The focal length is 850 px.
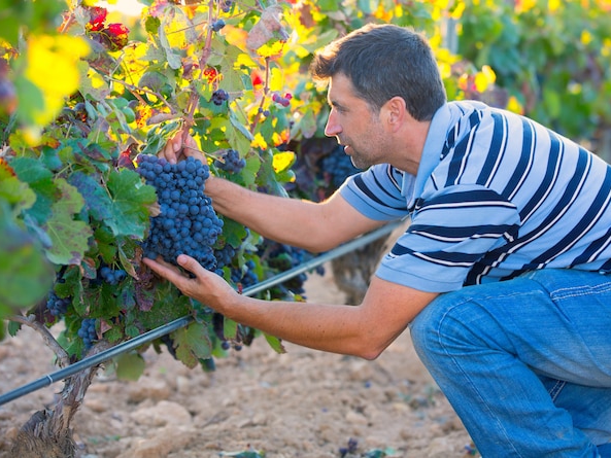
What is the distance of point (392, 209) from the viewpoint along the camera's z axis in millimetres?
2813

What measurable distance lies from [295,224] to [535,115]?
14.0 ft

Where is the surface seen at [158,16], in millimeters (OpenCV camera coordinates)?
(-420, -605, 2422)

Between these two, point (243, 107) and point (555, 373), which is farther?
point (243, 107)

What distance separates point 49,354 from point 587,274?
2.72 m

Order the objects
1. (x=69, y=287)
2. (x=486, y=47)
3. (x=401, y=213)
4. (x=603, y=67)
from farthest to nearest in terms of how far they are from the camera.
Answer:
(x=603, y=67), (x=486, y=47), (x=401, y=213), (x=69, y=287)

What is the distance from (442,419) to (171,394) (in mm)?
1201

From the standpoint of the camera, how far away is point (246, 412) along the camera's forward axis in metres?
3.51

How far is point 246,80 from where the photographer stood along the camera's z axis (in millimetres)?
2593

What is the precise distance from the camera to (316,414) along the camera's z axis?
353 centimetres

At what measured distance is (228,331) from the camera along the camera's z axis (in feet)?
8.74

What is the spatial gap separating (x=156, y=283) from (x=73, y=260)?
1.91 feet

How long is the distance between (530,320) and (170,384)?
2058mm

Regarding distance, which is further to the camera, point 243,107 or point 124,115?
point 243,107

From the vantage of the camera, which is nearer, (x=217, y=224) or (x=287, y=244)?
(x=217, y=224)

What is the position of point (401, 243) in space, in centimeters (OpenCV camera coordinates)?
(25, 4, 223)

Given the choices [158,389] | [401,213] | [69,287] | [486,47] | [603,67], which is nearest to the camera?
[69,287]

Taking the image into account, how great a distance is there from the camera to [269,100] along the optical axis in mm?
2885

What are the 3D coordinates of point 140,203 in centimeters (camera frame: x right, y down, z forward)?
(-40, -6, 205)

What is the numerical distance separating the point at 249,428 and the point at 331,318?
113cm

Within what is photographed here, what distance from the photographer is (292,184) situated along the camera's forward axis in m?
3.35

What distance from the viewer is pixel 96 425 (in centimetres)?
327

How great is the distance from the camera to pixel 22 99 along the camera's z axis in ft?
3.79
